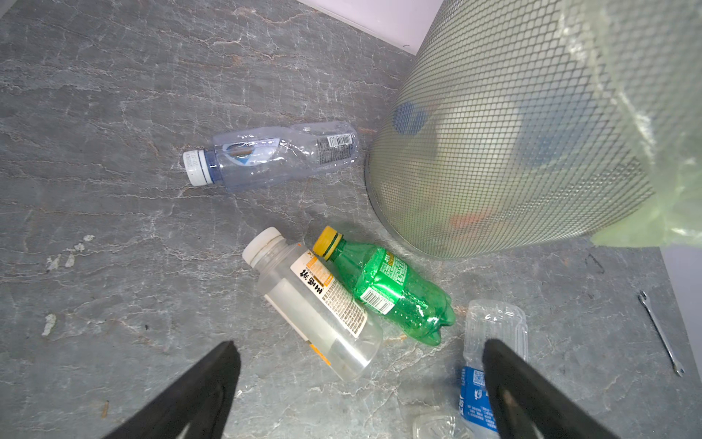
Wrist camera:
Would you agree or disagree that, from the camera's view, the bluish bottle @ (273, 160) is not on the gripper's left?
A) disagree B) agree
A
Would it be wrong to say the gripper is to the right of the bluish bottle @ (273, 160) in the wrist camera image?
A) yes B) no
B
